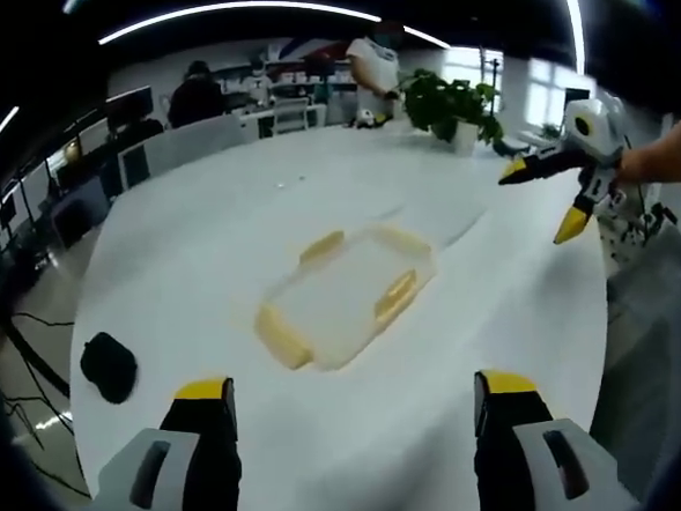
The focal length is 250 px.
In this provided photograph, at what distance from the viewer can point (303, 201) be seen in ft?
1.343

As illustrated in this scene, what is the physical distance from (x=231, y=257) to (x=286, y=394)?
196mm

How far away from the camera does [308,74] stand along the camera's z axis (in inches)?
141.40

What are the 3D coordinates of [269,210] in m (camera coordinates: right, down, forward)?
(-0.116, -0.074, 0.389)

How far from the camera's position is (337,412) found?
150 millimetres

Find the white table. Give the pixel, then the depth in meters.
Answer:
(209, 241), 0.329 meters

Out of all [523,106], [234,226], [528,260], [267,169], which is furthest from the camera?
[523,106]

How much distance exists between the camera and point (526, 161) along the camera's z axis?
0.232 metres

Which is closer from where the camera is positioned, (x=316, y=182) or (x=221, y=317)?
(x=221, y=317)

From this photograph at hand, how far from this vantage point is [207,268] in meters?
0.280

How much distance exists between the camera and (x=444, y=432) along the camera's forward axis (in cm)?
12.9

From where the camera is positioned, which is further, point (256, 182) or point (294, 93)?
point (294, 93)

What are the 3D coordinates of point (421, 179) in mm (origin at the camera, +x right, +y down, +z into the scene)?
(170, -163, 486)

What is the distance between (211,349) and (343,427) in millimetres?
135

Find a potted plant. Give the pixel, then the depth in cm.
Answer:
(448, 102), 58.5 cm

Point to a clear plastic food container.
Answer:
[349, 293]

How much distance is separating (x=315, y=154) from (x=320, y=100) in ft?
12.234

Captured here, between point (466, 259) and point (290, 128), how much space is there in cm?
296.1

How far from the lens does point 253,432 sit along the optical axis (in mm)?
135

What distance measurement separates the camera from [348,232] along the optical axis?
1.075ft
